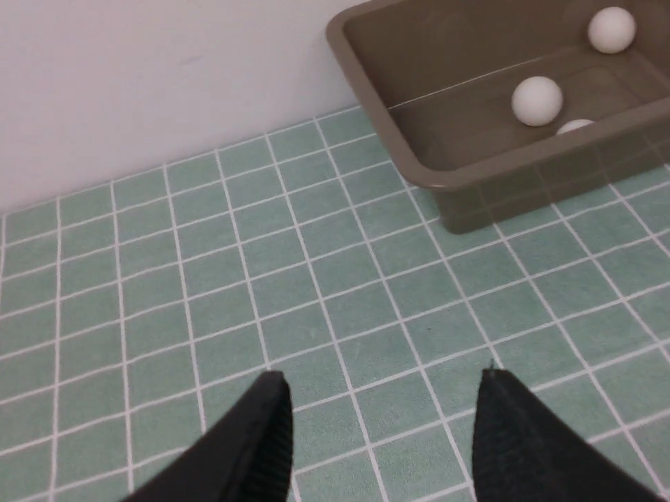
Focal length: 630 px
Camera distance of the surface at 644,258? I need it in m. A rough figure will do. Its depth is about 0.42 m.
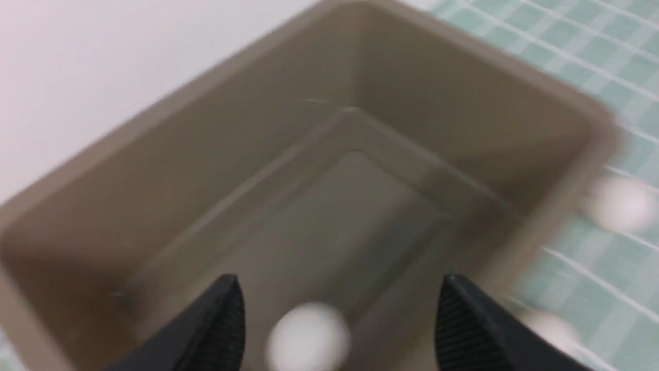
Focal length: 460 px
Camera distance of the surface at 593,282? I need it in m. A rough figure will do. Its depth is about 0.30 m.
